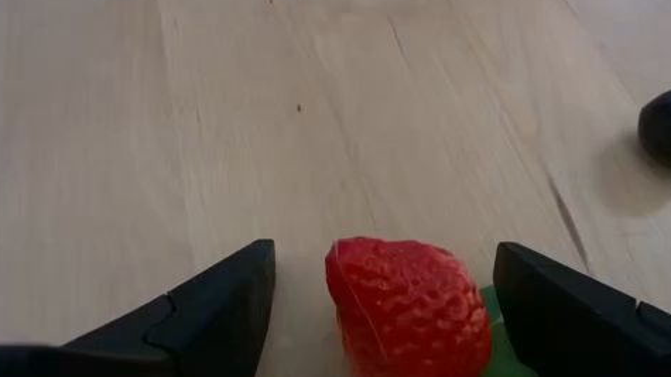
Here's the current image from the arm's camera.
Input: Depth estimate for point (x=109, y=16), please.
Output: 14.8 centimeters
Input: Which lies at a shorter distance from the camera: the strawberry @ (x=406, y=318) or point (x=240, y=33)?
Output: the strawberry @ (x=406, y=318)
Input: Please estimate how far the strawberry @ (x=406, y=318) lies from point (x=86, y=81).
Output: 11.6 centimeters
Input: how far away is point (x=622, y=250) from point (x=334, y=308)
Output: 7.7 centimeters
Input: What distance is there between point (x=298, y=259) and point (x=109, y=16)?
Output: 10.4 centimeters
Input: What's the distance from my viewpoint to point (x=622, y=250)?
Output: 11.8 centimeters
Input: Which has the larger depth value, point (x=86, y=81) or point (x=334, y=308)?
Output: point (x=86, y=81)
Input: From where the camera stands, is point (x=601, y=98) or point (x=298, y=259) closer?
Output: point (x=298, y=259)
